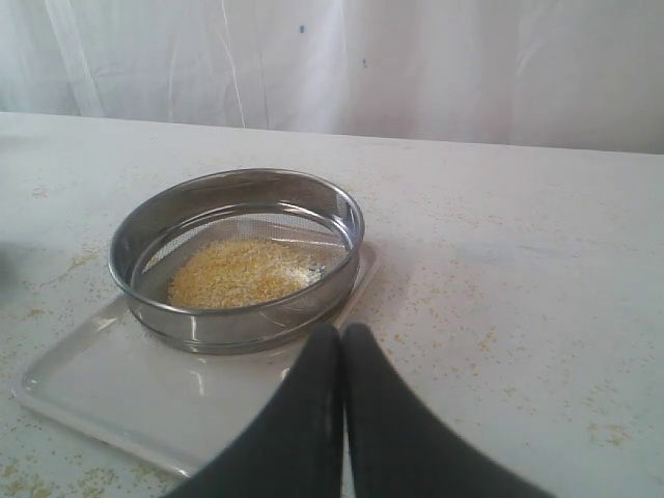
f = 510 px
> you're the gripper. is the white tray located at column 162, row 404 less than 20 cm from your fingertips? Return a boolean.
False
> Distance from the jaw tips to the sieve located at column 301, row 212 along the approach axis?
Estimated 37.9 cm.
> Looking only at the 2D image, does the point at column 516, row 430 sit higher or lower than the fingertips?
In the 2D image, the point at column 516, row 430 appears lower than the fingertips.
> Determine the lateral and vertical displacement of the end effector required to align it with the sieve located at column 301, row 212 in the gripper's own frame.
Aligning the claw with the sieve located at column 301, row 212 in the gripper frame takes 2.6 cm left and 8.8 cm down.
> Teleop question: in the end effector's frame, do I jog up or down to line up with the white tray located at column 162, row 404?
In the tool frame, pointing straight at the white tray located at column 162, row 404 requires the gripper to move down.
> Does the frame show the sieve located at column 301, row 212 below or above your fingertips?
The sieve located at column 301, row 212 appears above the fingertips in the frame.
